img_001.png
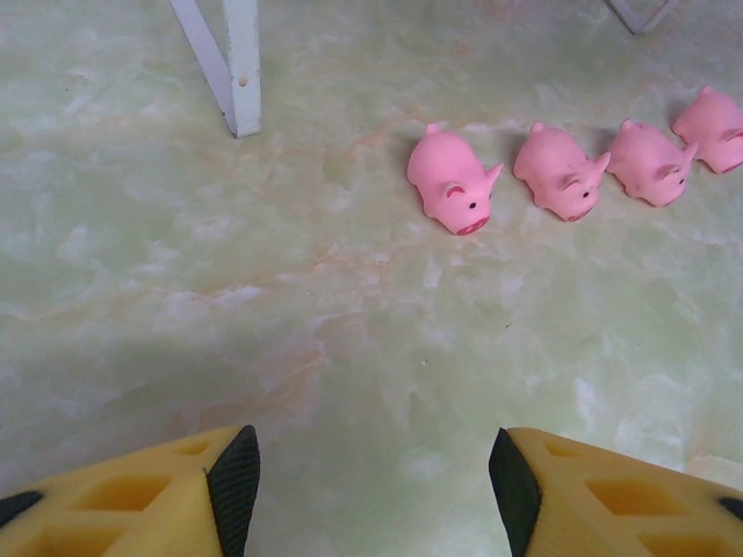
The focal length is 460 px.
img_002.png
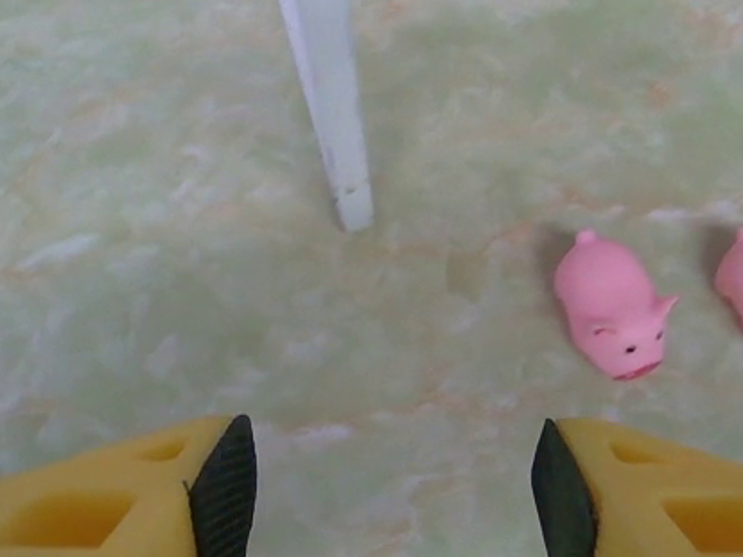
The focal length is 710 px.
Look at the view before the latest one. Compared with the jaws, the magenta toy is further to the right in the image.
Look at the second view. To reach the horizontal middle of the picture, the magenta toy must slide left.
